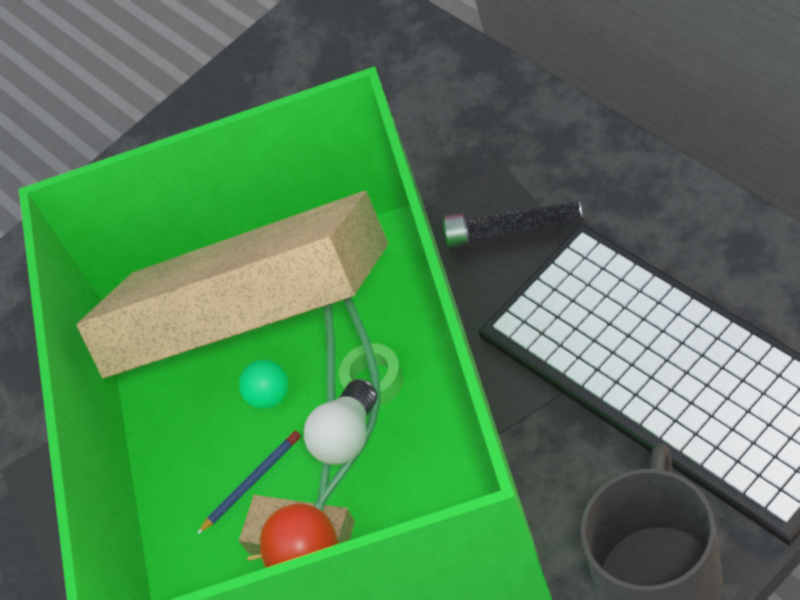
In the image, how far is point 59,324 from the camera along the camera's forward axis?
1.203 meters

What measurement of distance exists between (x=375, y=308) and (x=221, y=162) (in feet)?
0.580

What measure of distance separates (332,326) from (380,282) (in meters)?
0.119

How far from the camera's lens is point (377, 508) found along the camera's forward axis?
3.940 feet

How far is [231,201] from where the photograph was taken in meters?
1.304

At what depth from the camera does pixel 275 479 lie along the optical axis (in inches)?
48.66

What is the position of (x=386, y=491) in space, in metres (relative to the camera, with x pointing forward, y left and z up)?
(1.207, 0.010, -0.148)

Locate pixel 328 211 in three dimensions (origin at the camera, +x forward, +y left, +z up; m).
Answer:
(1.195, 0.055, 0.068)

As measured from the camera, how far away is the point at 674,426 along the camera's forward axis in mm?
1165

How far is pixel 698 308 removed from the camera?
1217 mm

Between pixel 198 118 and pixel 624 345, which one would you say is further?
pixel 198 118

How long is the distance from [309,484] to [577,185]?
0.347 m

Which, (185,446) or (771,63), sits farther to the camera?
(771,63)

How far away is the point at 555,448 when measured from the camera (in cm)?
119.8

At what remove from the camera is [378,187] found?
1333mm

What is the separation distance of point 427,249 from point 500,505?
0.211 metres

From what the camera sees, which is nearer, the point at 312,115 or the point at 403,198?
the point at 312,115
